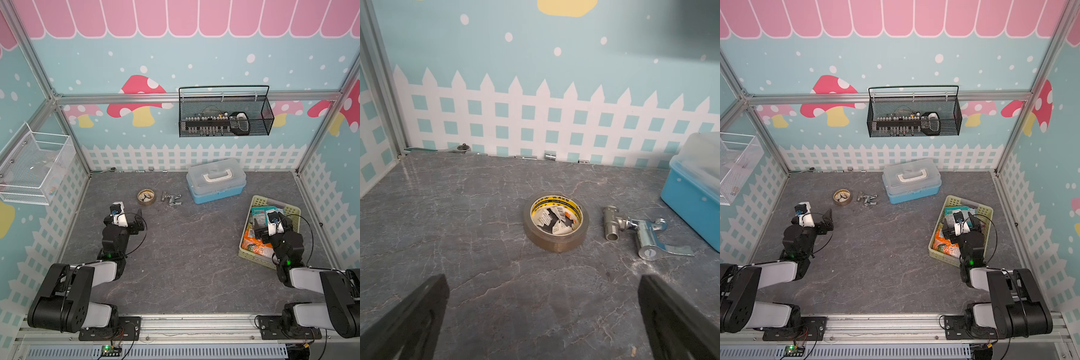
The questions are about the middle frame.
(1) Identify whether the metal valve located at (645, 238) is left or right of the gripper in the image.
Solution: right
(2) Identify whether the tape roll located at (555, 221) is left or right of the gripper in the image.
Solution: right
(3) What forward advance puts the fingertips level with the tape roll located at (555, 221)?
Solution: 17.8 cm
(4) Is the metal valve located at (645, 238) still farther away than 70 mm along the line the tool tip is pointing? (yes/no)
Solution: yes
